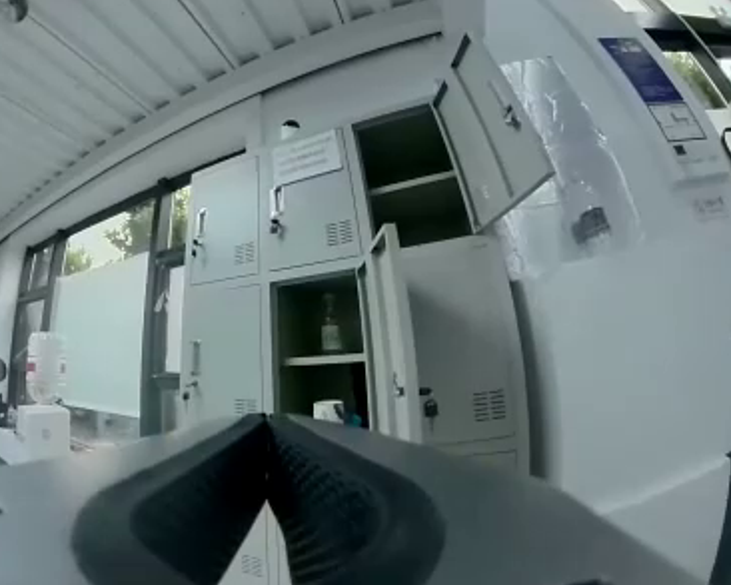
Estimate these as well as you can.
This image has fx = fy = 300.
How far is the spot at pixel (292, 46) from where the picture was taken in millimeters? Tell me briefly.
Looks like 1425 millimetres.
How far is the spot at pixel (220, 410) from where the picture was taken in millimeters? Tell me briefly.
Looks like 751 millimetres.
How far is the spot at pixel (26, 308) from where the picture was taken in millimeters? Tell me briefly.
Looks like 2072 millimetres.
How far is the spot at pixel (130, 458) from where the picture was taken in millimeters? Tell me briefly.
Looks like 56 millimetres.
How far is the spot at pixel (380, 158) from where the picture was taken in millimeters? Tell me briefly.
Looks like 1012 millimetres.
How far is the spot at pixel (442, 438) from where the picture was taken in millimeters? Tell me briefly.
Looks like 669 millimetres.
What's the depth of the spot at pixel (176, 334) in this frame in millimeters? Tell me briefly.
Somewhere near 1677 millimetres.
